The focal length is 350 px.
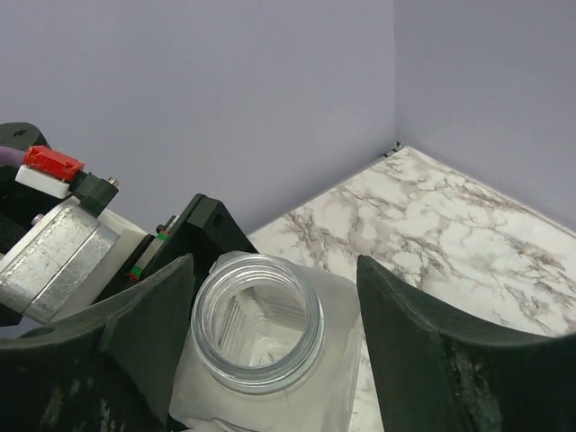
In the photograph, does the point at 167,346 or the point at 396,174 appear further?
the point at 396,174

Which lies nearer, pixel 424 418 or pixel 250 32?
pixel 424 418

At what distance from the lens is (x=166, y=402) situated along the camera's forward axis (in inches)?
4.48

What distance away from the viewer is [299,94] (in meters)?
0.705

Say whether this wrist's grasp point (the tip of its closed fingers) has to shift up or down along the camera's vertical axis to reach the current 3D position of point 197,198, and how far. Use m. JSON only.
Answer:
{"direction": "up", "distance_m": 0.031}

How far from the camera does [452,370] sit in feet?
0.203

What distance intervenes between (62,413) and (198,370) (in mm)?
70

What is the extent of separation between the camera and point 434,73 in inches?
28.28

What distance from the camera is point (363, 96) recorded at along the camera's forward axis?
79.5 cm

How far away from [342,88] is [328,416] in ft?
2.389

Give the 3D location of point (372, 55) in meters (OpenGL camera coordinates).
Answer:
(0.173, 0.348, -0.747)

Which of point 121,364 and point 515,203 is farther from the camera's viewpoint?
point 515,203

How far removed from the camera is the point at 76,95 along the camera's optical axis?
508mm

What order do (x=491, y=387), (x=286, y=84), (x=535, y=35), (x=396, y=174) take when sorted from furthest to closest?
(x=396, y=174), (x=286, y=84), (x=535, y=35), (x=491, y=387)

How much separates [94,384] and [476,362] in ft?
0.244

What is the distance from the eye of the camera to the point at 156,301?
10.7 centimetres

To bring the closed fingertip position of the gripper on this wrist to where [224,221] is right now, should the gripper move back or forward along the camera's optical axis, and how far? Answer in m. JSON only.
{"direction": "forward", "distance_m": 0.059}

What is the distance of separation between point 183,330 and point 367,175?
0.757 metres

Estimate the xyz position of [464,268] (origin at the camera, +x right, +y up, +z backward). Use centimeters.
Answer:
(30.6, -8.8, -61.6)

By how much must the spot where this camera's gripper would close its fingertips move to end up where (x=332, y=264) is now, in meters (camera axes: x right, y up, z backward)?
(0.086, -0.068, -0.533)

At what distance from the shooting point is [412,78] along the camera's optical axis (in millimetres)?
776

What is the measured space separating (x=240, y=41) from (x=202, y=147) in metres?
0.194

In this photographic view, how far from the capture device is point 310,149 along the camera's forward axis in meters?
0.794

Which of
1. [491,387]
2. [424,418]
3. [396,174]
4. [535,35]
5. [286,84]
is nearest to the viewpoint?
[491,387]

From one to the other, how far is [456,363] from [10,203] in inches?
8.45

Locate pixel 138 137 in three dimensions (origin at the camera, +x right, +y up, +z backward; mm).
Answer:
(-254, 136, -585)

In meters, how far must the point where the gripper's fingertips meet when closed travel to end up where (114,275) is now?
0.091
